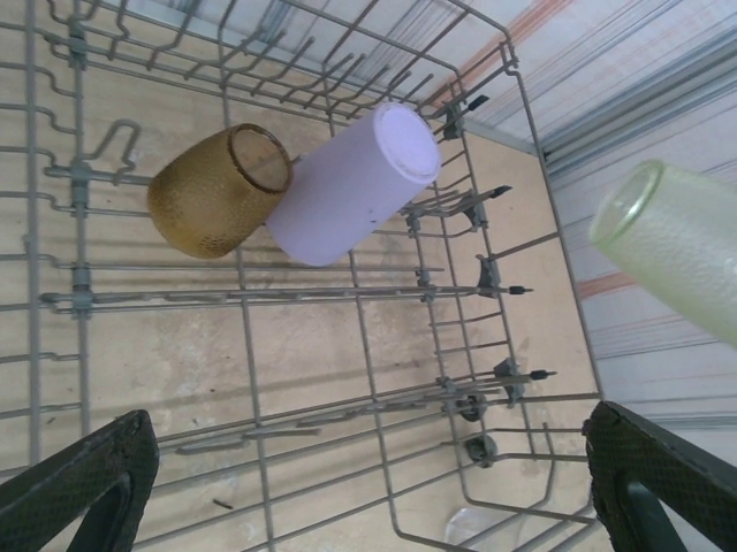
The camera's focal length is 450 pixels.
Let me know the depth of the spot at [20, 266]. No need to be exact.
The spot at [20, 266] sits about 30cm away.
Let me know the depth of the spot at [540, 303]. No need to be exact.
The spot at [540, 303] sits about 65cm away.
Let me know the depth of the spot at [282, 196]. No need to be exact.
The spot at [282, 196] sits about 29cm away.
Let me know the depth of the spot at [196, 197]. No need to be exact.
The spot at [196, 197] sits about 27cm away.
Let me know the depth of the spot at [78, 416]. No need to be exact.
The spot at [78, 416] sits about 29cm away.
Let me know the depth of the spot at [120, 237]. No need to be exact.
The spot at [120, 237] sits about 34cm away.
